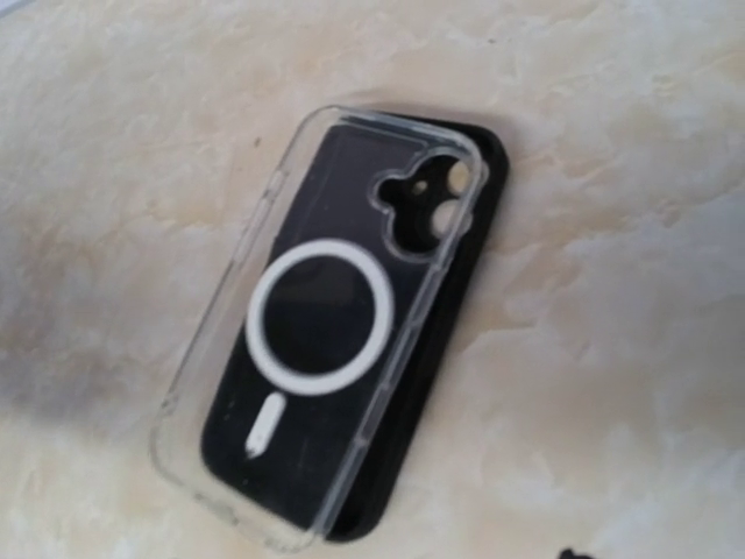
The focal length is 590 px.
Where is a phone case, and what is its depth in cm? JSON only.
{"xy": [272, 408], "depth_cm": 20.4}
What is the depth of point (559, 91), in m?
0.209
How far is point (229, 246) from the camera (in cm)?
25.1
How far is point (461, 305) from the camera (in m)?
0.201
